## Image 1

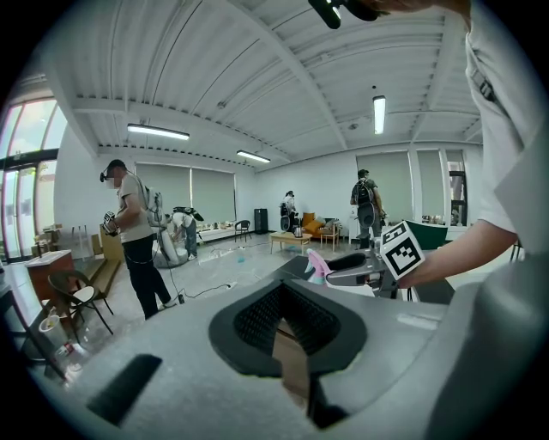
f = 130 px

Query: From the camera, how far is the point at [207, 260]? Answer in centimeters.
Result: approx. 265 centimetres
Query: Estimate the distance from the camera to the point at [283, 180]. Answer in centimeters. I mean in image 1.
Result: approx. 496 centimetres
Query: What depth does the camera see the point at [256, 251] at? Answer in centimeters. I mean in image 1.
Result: approx. 328 centimetres
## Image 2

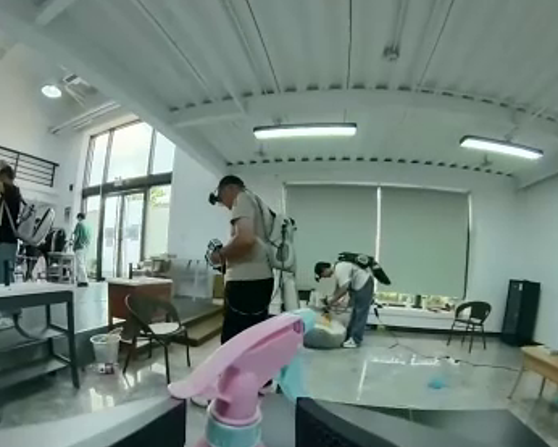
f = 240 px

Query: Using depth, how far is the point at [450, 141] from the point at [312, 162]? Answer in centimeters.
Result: approx. 238 centimetres
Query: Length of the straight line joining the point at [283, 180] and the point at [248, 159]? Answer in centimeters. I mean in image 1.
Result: approx. 161 centimetres
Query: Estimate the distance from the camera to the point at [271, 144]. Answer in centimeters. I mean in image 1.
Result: approx. 353 centimetres
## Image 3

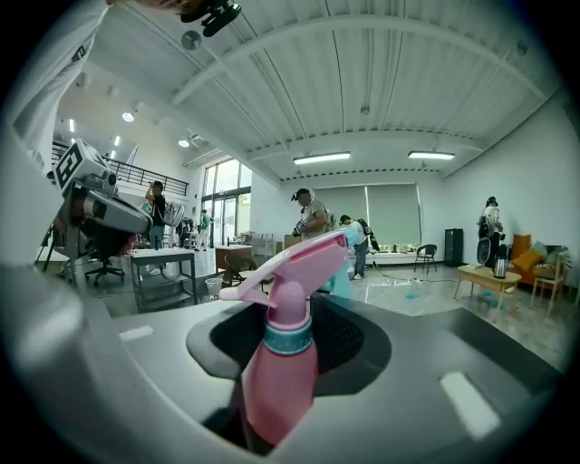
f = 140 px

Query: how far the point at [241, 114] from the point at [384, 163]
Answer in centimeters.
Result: approx. 381 centimetres
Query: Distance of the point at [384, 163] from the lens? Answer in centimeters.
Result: approx. 327 centimetres
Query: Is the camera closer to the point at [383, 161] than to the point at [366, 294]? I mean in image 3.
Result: no
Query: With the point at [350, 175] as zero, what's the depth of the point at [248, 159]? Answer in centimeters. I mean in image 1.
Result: approx. 103 centimetres
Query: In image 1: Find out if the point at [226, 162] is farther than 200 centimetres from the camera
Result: yes
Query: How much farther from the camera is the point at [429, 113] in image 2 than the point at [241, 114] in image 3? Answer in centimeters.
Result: 73 centimetres
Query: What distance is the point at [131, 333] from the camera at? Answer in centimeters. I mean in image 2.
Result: approx. 192 centimetres
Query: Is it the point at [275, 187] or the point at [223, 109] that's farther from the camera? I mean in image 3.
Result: the point at [275, 187]
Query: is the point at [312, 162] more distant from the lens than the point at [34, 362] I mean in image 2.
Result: yes
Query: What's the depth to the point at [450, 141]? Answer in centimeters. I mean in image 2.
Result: approx. 345 centimetres
